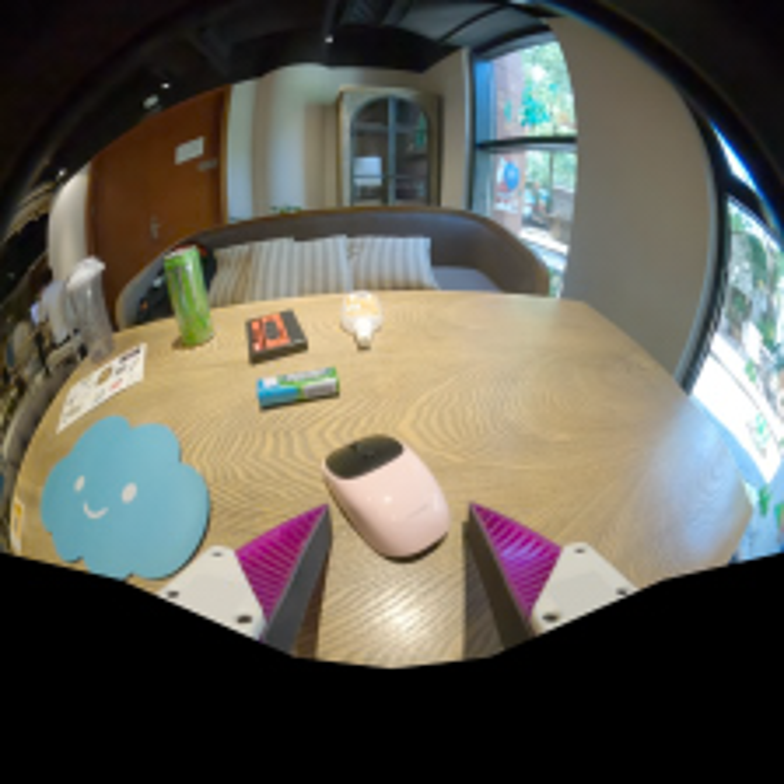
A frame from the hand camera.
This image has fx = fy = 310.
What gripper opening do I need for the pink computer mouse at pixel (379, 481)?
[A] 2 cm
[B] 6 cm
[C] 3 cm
[B] 6 cm
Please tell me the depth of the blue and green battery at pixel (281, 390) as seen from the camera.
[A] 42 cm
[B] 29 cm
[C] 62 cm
[B] 29 cm
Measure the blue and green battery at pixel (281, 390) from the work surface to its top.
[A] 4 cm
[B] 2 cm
[B] 2 cm
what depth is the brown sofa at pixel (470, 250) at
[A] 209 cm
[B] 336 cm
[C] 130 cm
[C] 130 cm
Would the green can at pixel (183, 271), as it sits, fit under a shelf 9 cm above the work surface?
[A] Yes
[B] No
[B] No
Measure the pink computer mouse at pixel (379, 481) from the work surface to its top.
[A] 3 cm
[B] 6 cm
[A] 3 cm
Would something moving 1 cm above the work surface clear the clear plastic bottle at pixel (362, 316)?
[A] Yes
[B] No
[B] No
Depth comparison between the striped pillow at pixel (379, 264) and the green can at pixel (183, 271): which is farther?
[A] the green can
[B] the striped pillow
[B] the striped pillow
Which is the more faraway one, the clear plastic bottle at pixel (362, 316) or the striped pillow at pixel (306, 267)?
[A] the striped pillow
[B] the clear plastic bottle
[A] the striped pillow
